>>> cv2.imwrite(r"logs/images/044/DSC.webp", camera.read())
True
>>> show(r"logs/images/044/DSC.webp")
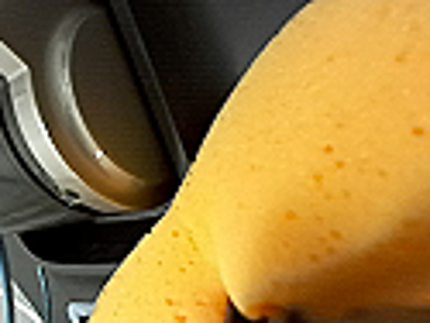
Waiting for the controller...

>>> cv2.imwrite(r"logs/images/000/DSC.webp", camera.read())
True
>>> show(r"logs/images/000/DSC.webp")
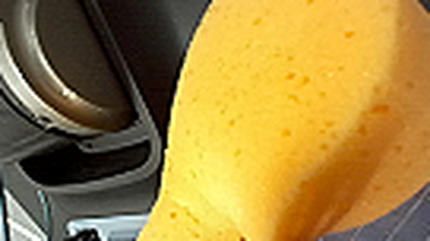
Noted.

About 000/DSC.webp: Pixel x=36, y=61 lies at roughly 16.5 centimetres from the camera.
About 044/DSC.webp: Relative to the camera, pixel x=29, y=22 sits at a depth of 12.6 centimetres.
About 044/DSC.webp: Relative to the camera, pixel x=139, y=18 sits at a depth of 15.6 centimetres.
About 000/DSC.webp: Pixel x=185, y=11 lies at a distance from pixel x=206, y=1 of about 1.8 centimetres.
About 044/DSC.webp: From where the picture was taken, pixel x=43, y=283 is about 29.4 centimetres away.
